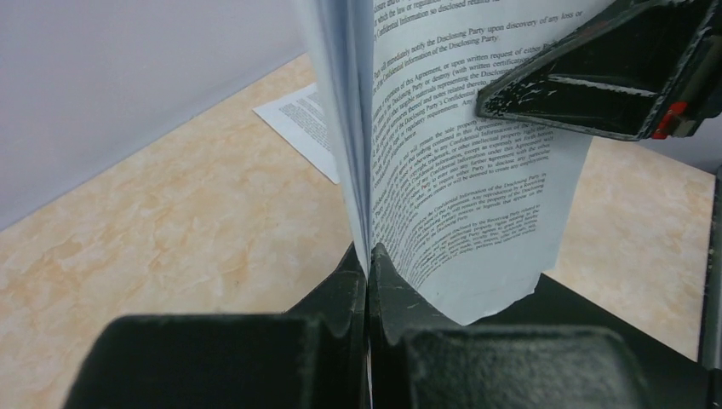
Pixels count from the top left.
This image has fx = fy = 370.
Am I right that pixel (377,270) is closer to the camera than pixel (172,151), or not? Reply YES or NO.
YES.
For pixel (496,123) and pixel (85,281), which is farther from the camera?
Pixel (85,281).
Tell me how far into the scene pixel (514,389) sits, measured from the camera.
3.0 cm.
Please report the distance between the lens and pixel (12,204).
43.6 cm.
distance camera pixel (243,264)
41.5 cm.
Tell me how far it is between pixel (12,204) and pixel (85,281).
15.4 cm.
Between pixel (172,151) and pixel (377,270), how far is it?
50.8 cm.
